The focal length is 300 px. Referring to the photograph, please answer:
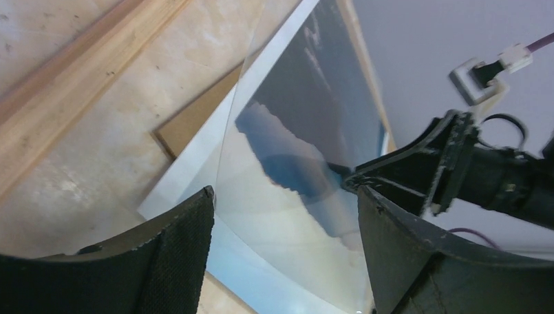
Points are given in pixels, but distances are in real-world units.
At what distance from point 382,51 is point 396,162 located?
391 millimetres

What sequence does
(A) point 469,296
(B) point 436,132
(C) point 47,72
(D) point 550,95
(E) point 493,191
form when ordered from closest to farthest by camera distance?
(A) point 469,296, (C) point 47,72, (B) point 436,132, (E) point 493,191, (D) point 550,95

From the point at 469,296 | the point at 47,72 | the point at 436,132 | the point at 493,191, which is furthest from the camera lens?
the point at 493,191

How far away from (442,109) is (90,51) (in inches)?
24.64

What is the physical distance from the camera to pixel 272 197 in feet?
0.782

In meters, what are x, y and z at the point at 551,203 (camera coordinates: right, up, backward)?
(0.239, -0.041, -0.248)

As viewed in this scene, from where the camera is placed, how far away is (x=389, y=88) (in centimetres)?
61.1

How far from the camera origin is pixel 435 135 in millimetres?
244

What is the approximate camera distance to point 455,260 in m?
0.062

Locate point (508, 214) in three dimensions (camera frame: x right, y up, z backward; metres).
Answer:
(0.220, -0.055, -0.272)

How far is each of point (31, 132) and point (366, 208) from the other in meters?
0.131

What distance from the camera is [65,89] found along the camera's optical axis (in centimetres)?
11.5

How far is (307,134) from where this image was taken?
0.299 m

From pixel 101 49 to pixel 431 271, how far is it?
14.7 centimetres

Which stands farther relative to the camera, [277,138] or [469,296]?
[277,138]

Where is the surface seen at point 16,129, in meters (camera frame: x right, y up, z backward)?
(-0.087, 0.009, -0.101)

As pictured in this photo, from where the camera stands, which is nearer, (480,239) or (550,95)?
(550,95)

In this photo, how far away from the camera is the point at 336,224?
325mm

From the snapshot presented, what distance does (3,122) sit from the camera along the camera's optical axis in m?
0.100

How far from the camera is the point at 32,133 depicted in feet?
0.343

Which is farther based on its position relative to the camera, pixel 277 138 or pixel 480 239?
pixel 480 239

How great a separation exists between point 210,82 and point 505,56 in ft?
0.835

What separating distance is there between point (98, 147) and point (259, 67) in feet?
0.480
